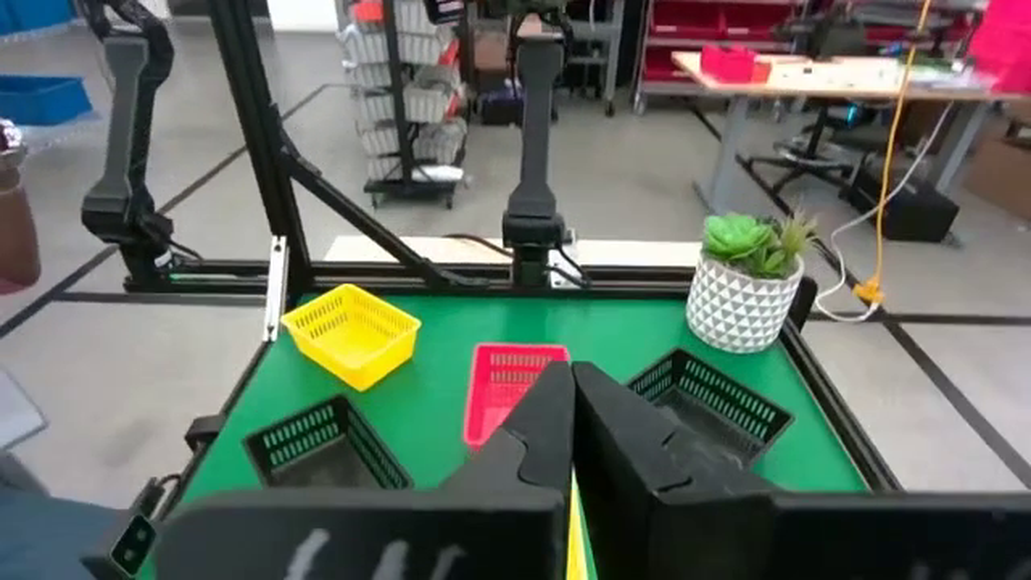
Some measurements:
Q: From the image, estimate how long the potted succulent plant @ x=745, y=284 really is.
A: About 17.4 centimetres
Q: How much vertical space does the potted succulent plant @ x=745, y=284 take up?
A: About 15.6 centimetres
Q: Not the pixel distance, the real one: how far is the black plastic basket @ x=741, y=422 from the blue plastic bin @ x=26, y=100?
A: About 405.8 centimetres
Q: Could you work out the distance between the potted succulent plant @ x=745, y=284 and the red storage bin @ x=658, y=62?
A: About 373.2 centimetres
